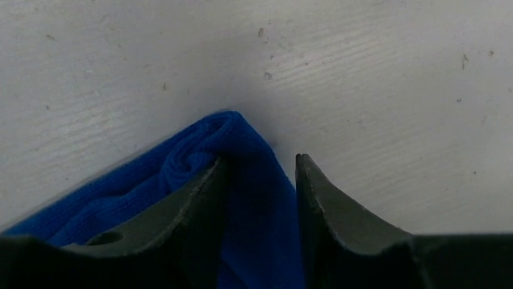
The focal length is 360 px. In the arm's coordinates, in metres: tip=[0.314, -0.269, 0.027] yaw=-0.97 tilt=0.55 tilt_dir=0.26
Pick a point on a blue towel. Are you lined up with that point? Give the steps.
Blue towel: at (261, 277)
Spot straight below the gripper: (261, 156)
Gap right in the image ≈ -0.001 m
Gap up in the image ≈ -0.062 m
Image right, in the arm's axes = (cos(yaw), sin(yaw)) = (cos(-0.97), sin(-0.97)) = (0.565, -0.825)
Image up, in the arm's axes = (-sin(yaw), cos(yaw)) = (0.825, 0.565)
Move = gap right * image right + gap up * image up = -0.001 * (0.565, -0.825) + (-0.062) * (0.825, 0.565) = (-0.052, -0.034) m
Goal = tip + move = (0.314, -0.269) + (-0.052, -0.034) = (0.262, -0.303) m
Length of the move = sqrt((-0.052)^2 + (-0.034)^2) = 0.062 m
Lined up (within 0.02 m)? 0.062 >= 0.02, so no
